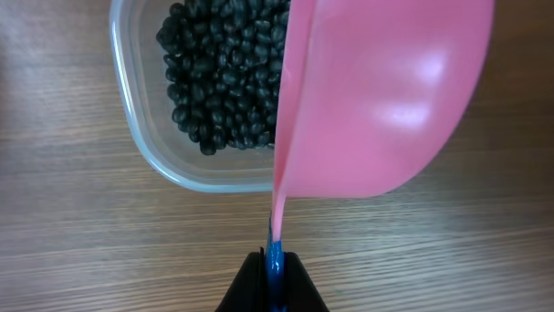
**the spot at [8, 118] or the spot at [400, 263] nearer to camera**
The spot at [8, 118]

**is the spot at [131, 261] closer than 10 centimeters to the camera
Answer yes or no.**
No

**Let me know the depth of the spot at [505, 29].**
Approximately 22.4 centimeters

